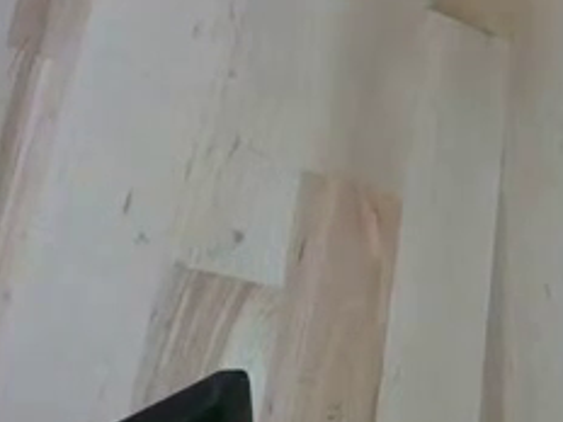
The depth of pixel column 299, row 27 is 33.6 centimeters.
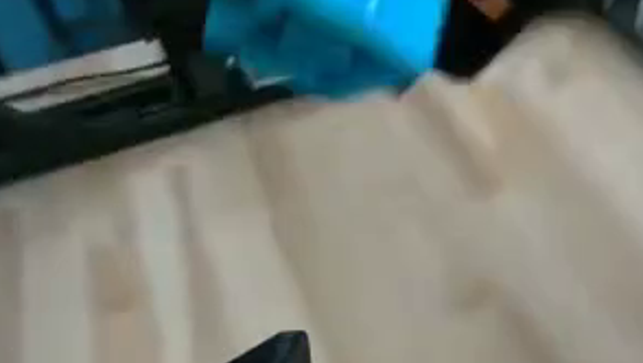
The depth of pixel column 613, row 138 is 54.1 centimeters.
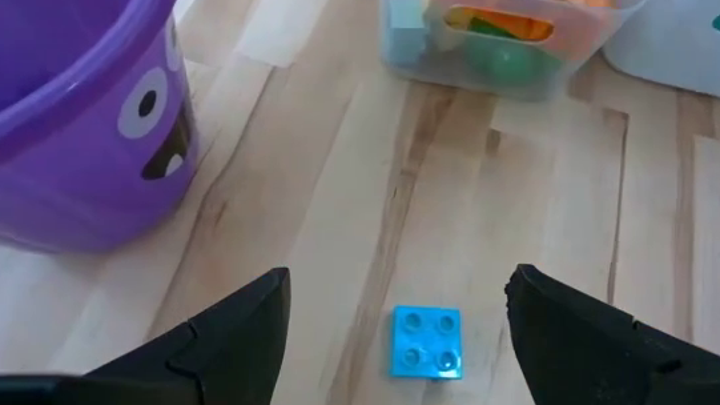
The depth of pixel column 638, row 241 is 24.8 centimeters.
